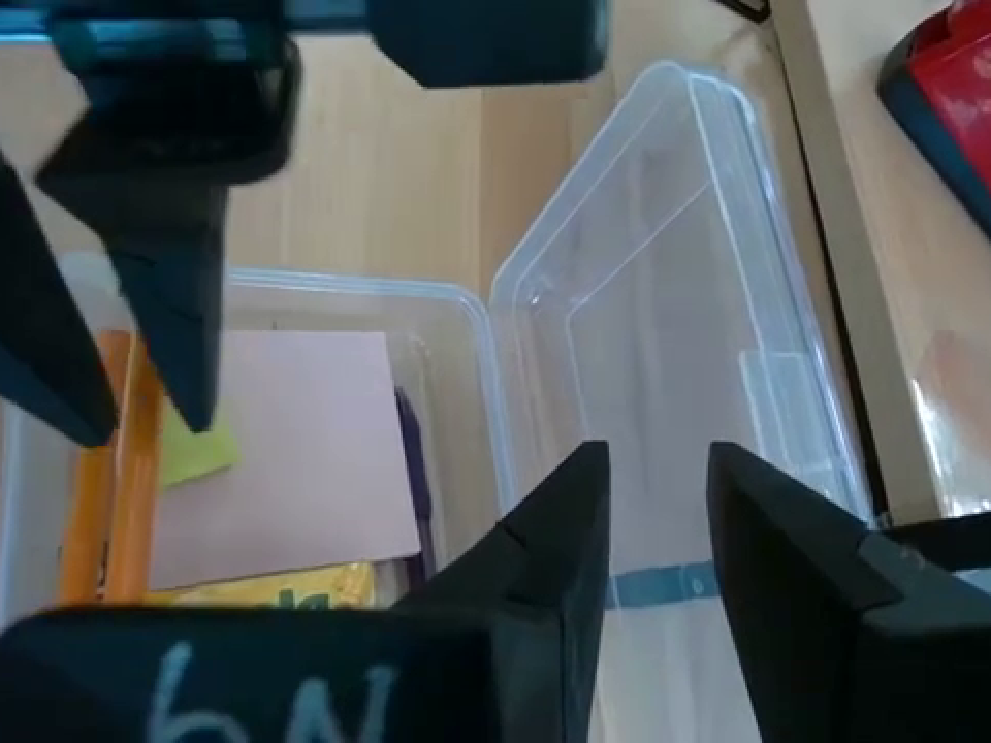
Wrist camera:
(1) How far must the jaws travel forward to reach the level of the orange pencil at (93, 471)?
Solution: 2.8 cm
(2) Relative to the gripper, how far over to the left or right is the orange pencil at (93, 471)?
Solution: 11.6 cm to the left
